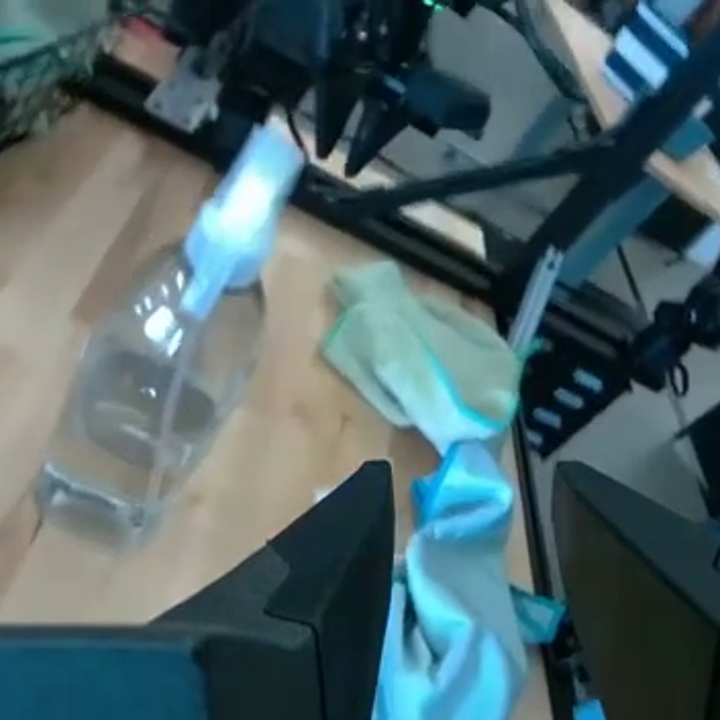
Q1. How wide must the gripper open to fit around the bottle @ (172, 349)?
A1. 65 mm

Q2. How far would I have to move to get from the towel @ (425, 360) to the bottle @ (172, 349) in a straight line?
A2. 305 mm

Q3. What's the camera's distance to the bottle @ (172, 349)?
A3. 285 mm

